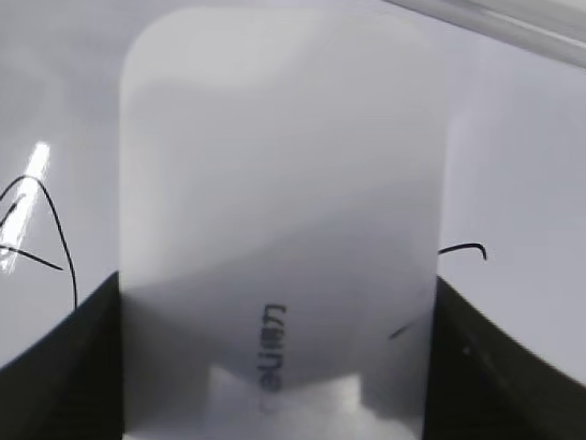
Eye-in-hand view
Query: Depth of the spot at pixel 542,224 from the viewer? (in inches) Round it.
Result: It's about 11 inches away.
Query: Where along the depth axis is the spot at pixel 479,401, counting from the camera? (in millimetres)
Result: The camera is 82 millimetres from the spot at pixel 479,401.
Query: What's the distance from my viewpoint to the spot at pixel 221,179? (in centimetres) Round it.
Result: Depth: 11 centimetres.
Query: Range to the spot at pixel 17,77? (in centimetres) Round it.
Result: 28 centimetres, roughly.
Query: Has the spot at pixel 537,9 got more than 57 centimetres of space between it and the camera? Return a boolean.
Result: False
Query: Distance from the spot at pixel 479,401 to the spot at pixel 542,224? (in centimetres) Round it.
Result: approx 21 centimetres
